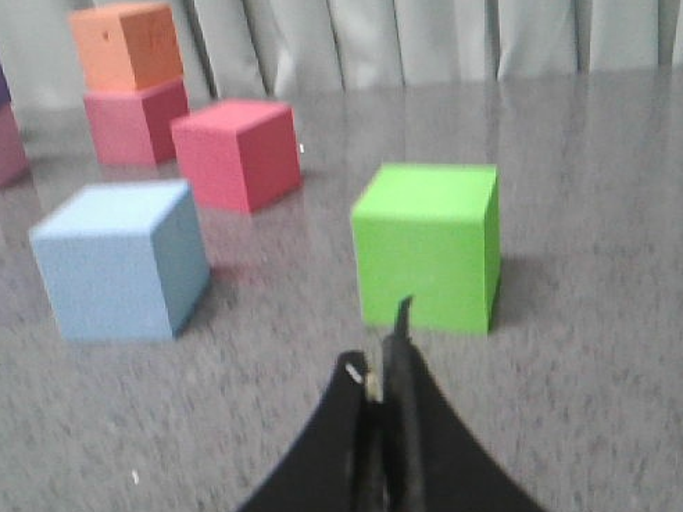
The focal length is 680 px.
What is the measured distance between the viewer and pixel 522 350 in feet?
1.01

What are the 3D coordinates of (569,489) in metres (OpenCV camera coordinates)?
(0.078, 0.079, 0.237)

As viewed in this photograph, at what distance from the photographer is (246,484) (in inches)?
10.13

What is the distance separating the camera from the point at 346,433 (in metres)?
0.09

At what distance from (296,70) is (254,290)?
1.460 ft

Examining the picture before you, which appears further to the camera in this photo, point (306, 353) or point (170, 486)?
point (306, 353)

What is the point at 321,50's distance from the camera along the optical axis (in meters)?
0.75

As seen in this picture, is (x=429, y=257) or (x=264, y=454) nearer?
(x=264, y=454)

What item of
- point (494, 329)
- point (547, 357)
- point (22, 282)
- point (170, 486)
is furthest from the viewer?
point (22, 282)

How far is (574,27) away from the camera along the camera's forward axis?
0.71 meters

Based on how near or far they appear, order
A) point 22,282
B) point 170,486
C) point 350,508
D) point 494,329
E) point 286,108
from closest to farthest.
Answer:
point 350,508
point 170,486
point 494,329
point 22,282
point 286,108

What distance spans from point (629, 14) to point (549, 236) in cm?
42.1

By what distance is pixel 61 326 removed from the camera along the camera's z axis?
354mm

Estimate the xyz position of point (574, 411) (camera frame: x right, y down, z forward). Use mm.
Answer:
(91, 61, 270)

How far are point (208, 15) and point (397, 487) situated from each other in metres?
0.72

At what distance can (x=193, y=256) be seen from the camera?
0.38 meters

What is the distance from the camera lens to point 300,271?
15.66 inches

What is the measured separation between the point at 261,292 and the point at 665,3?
0.57 meters

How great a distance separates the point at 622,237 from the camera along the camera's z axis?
1.283 feet

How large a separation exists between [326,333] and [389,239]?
0.06m

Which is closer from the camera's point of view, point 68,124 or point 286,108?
point 286,108

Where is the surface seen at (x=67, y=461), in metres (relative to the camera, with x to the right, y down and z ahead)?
(-0.107, 0.080, 0.279)

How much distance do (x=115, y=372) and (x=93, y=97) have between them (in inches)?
12.75
